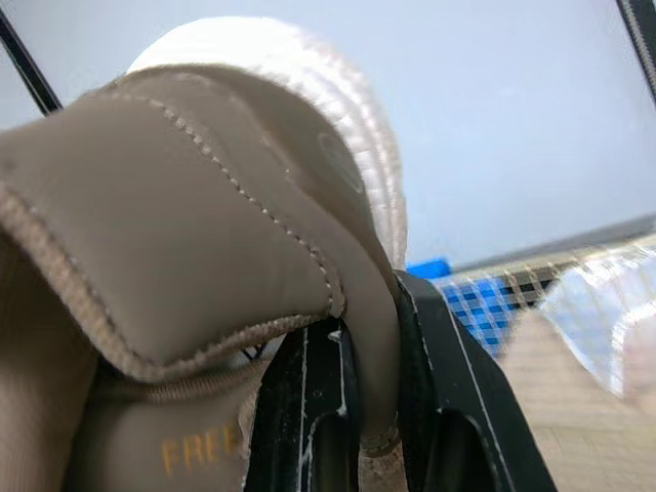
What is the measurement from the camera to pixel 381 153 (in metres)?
0.111

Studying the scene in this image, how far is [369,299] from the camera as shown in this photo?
0.235ft

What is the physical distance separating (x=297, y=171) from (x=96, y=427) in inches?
2.85

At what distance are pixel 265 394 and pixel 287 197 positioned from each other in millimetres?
32

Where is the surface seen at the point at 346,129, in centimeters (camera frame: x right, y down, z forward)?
(0.5, -3.3, 10.8)

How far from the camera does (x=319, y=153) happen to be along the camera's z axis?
8.5 centimetres

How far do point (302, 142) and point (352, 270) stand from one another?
1.13 inches

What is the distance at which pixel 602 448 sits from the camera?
0.349 m

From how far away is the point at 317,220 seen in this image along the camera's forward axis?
0.068m

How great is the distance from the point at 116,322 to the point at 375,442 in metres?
0.052

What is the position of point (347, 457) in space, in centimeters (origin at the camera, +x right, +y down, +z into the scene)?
(0.3, 3.2, 6.1)

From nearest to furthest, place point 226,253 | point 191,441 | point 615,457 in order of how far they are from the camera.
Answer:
1. point 226,253
2. point 191,441
3. point 615,457

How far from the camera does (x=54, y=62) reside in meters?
0.806

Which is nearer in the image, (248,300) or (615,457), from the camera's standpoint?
(248,300)

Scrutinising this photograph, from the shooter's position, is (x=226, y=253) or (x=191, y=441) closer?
(x=226, y=253)

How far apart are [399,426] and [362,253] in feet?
0.108

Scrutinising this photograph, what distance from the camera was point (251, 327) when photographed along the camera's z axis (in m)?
0.065

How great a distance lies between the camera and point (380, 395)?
0.073 meters

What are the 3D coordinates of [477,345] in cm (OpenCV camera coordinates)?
(2.6, 1.6, 6.9)

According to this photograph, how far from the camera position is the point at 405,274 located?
0.276ft

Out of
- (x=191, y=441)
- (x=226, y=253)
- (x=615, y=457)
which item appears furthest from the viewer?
(x=615, y=457)
